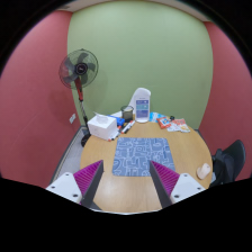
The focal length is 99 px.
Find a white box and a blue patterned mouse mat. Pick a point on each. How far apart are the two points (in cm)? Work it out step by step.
White box: pixel (103, 125), depth: about 54.9 cm
Blue patterned mouse mat: pixel (139, 155), depth: about 48.6 cm
Difference across the image: about 25.1 cm
Depth difference = 54.9 - 48.6 = 6.3 cm
Distance = sqrt(difference across the image^2 + depth difference^2) = sqrt(25.1^2 + 6.3^2) = 25.9 cm
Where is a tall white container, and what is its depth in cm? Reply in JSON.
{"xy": [142, 105], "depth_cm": 66.6}
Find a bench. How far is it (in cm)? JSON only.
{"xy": [188, 151], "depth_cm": 48.5}
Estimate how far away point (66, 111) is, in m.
1.33
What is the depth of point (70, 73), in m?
0.76
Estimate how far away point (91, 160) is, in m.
0.47
